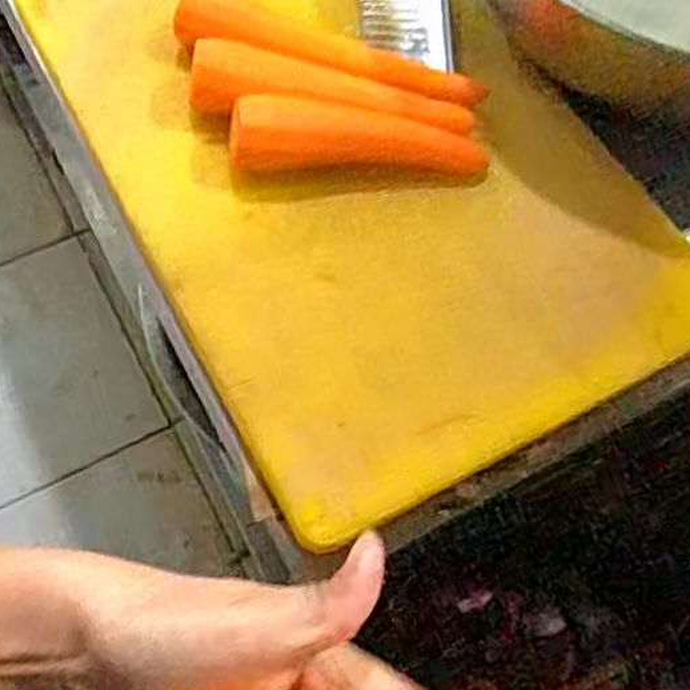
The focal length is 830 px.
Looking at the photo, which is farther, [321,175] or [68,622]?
[321,175]

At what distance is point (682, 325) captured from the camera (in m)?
0.508

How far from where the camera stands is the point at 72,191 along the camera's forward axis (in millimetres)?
1402

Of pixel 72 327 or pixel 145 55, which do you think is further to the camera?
pixel 72 327

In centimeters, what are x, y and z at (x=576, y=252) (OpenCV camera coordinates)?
(14.3, -5.8, 52.2)

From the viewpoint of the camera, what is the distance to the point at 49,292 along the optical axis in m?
1.427

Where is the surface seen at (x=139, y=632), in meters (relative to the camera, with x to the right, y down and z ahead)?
(-0.067, 0.093, 0.271)

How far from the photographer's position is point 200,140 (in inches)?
20.85

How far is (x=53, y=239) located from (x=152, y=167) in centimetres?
100.0

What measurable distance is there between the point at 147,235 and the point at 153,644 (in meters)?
0.281

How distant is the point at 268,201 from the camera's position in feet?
1.678

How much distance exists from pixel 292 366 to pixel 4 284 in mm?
1139

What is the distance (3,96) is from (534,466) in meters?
1.452

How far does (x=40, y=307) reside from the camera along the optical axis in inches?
56.08

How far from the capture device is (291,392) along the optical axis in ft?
1.486

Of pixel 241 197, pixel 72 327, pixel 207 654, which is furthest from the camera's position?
pixel 72 327

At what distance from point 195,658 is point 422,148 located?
363 mm

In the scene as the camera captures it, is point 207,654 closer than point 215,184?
Yes

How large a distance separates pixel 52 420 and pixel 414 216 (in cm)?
102.7

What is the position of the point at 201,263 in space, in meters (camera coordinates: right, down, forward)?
(-0.085, -0.049, 0.488)

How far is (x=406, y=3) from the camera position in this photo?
0.605m

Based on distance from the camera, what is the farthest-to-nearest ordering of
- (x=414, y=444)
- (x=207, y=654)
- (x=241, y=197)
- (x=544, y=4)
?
1. (x=544, y=4)
2. (x=241, y=197)
3. (x=414, y=444)
4. (x=207, y=654)

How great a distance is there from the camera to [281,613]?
27.5 centimetres
